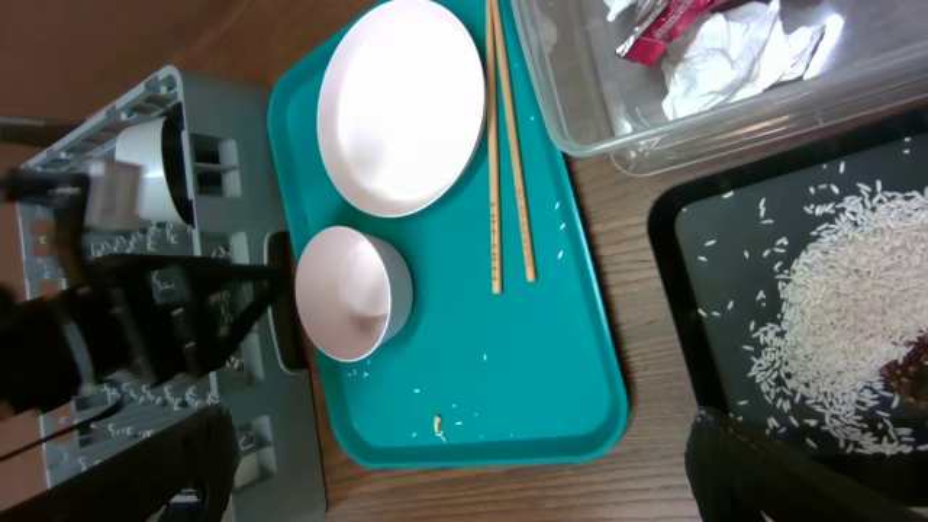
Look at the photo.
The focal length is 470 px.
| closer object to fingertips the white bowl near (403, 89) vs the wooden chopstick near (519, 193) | the wooden chopstick |
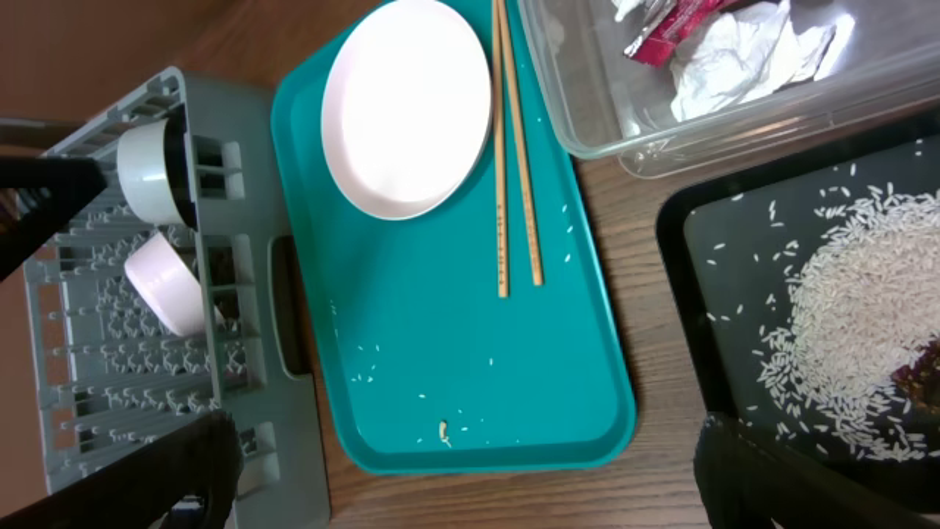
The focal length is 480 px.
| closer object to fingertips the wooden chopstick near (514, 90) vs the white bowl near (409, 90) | the wooden chopstick |
